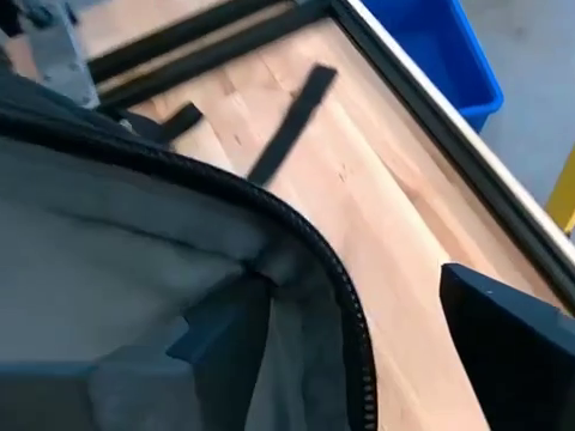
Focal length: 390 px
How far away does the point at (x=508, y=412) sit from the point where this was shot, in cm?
7.2 cm
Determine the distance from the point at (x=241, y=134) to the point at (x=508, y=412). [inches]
14.6 in
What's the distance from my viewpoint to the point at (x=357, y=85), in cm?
41.5 cm
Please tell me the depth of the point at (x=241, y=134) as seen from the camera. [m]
0.410 m
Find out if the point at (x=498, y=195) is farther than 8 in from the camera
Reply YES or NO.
YES
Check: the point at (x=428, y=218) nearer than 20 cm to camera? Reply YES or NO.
NO
